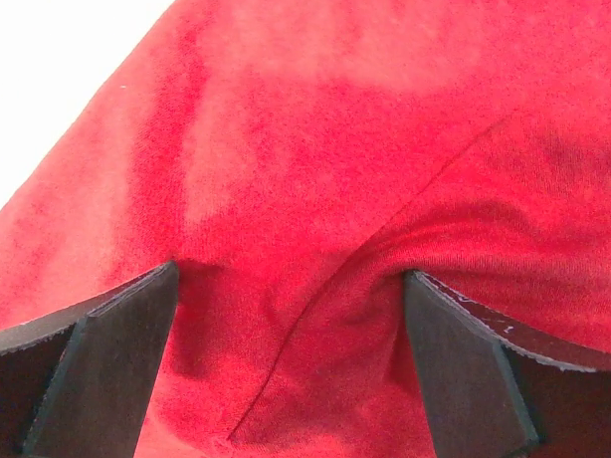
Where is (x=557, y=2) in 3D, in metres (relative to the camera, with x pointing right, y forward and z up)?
(0.085, 0.130, 0.076)

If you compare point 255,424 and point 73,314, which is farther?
point 255,424

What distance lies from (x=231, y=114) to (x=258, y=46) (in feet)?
0.090

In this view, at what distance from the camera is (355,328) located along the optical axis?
14.4 cm

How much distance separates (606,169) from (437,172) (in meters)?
0.058

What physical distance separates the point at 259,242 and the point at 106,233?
0.059 metres

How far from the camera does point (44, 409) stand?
74 mm

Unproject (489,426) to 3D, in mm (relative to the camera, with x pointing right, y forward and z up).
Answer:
(37, 79, -40)

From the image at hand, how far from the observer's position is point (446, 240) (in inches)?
5.45

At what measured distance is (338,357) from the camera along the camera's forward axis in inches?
5.74

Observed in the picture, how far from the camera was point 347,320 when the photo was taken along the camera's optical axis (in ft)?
0.471

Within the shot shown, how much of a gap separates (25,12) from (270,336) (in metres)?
0.155

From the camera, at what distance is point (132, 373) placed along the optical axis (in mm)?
111

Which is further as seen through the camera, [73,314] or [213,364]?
[213,364]

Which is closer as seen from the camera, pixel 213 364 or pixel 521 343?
pixel 521 343

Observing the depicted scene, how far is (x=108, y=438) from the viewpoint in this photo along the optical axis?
0.099 meters

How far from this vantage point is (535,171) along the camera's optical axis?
0.139m

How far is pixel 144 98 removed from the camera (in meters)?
0.145

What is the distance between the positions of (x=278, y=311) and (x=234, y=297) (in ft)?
0.057

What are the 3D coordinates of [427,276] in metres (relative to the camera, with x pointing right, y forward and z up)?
(0.041, 0.132, -0.016)
